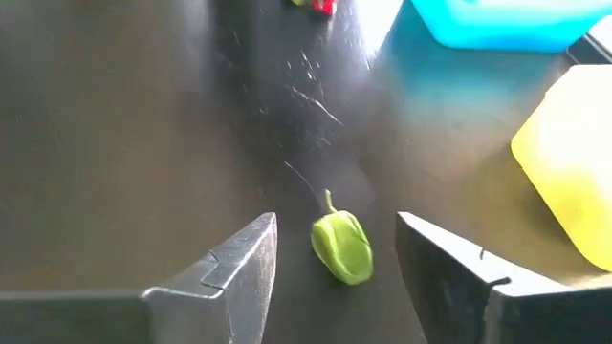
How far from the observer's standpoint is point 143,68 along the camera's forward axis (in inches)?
8.87

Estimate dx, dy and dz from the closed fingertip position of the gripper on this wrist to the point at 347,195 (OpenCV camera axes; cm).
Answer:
(1.2, -0.4, 8.8)

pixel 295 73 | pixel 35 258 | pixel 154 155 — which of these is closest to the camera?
pixel 35 258

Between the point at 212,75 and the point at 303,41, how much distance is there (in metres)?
0.091

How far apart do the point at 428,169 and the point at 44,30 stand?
30.0cm

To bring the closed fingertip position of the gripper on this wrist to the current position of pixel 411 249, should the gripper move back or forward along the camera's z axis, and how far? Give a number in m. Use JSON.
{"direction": "back", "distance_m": 0.019}

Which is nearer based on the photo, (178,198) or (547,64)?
(178,198)

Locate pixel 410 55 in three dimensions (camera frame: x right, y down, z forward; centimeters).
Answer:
(9.4, -11.1, 29.4)

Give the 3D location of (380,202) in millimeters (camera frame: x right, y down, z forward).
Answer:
(44, 19, 199)

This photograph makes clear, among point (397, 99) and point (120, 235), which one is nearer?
point (120, 235)

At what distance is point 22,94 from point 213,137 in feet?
0.401

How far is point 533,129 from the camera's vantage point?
0.223m

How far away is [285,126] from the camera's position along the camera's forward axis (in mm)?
219

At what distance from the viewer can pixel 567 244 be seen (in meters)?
0.208

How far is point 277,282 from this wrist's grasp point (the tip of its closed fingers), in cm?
7.1

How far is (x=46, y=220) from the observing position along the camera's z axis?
0.157 m

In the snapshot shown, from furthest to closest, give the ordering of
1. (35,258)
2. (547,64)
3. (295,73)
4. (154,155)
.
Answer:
(547,64), (295,73), (154,155), (35,258)

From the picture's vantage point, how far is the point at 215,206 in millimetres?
178

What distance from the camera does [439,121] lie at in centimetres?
25.0

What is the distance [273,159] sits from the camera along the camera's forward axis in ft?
0.663

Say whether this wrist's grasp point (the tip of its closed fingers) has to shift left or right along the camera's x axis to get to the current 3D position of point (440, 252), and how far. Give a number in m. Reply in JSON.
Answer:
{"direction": "right", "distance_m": 0.021}

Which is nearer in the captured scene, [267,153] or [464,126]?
[267,153]

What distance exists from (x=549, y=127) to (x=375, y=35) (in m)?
0.170

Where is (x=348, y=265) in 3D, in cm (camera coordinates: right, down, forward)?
(1.8, 4.5, 15.3)

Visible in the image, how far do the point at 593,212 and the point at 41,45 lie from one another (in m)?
0.383

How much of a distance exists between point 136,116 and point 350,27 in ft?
0.691

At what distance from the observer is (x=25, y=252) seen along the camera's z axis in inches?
5.82
